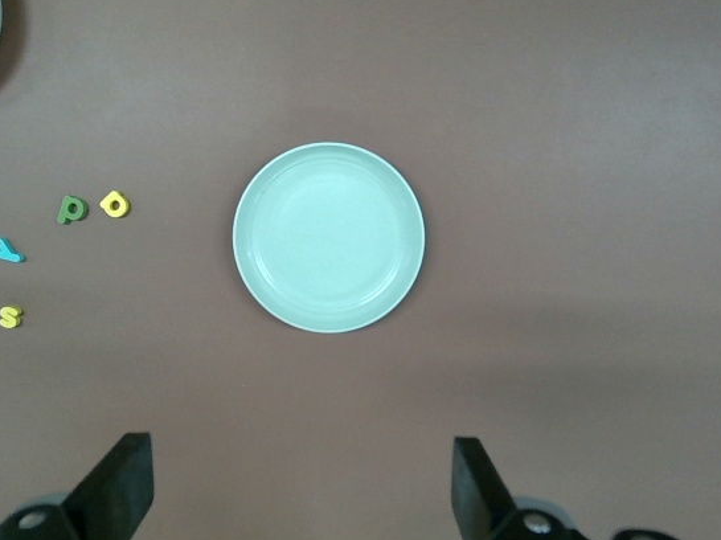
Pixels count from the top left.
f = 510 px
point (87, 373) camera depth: 57.5 cm
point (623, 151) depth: 54.6 cm
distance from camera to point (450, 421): 59.3 cm
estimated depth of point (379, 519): 61.2 cm
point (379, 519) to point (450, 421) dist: 14.9 cm
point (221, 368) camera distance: 57.7 cm
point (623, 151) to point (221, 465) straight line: 56.8 cm
